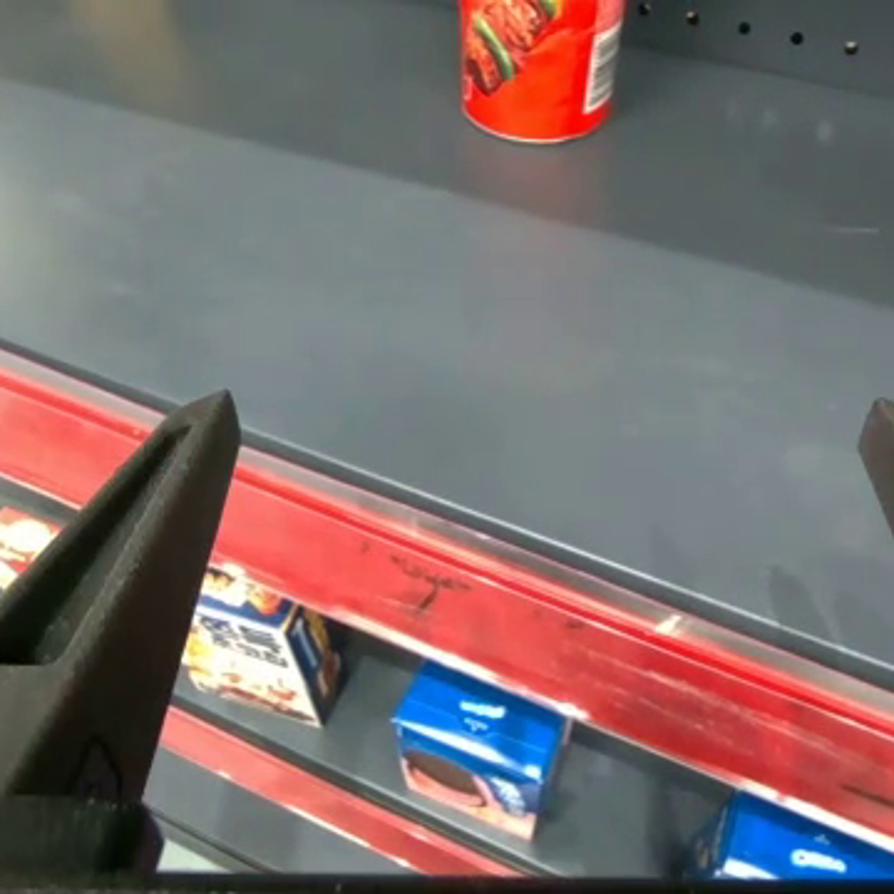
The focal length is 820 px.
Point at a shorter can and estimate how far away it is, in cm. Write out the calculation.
Location: (537, 40)
Opposite edges: (463, 72), (614, 72)
Apparent size = 614 - 463 = 151 px
Real size ≈ 6.3 cm
Depth = focal length * real size / apparent size = 820 * 6.3 / 151 = 34.2 cm
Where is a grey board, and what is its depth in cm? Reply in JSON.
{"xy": [587, 331], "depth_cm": 28.7}
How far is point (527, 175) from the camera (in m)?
0.338
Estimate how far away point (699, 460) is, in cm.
25.4
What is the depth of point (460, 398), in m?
0.266
